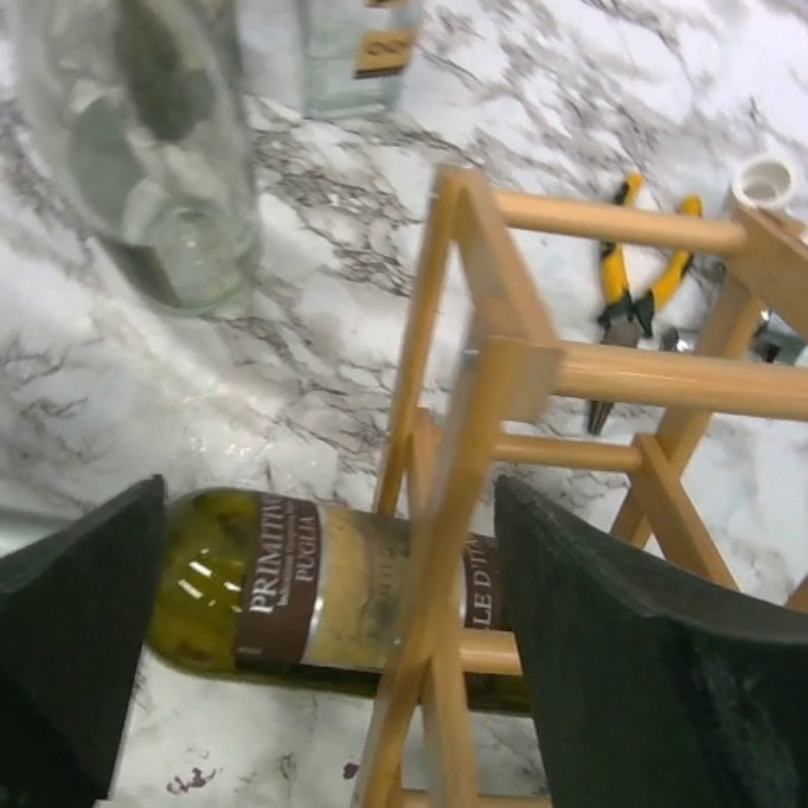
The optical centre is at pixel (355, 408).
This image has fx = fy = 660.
Question: Determine where the wine bottle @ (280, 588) lies with respect to the gripper's fingertips, reporting x, y, z in m with camera axes x forward, y left, z up.
Answer: (0.085, 0.021, -0.044)

Question: Along the camera's axes (x forward, y left, z up), how many m is the label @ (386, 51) from the gripper's fingertips in x, in y, and in z? Make each value positive if it lies on that axis's positive side of the fingertips.
Answer: (0.200, -0.022, 0.210)

